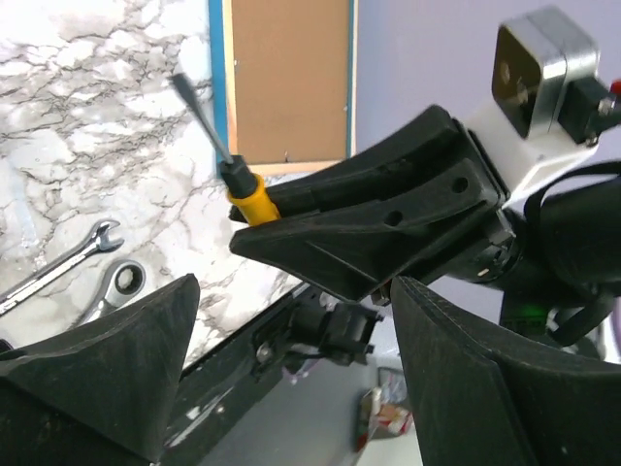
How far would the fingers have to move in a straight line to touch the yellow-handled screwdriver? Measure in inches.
About 2.0in from the yellow-handled screwdriver.
